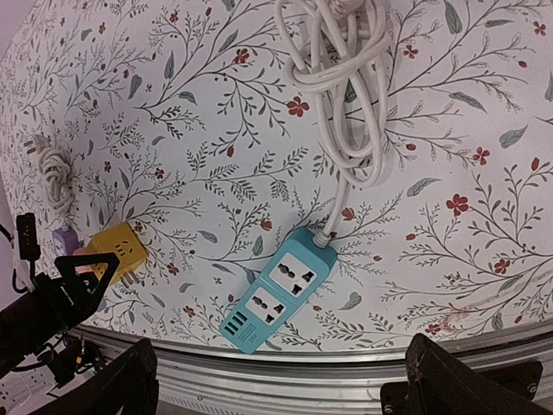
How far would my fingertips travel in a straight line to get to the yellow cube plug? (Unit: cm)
32.8 centimetres

